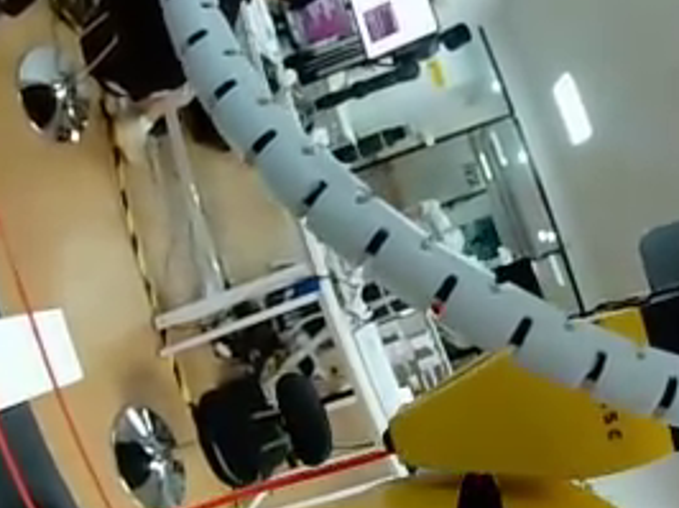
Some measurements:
Q: Is the separation between point (460,419) and the camera under 0.05 metres? Answer yes or no.
A: No
Q: Work out how far point (381,3) is from the camera's viewpoint. [m]
A: 2.2
Q: ok so point (75,246) and point (647,70), which one is further away from the camera in this shot
A: point (647,70)
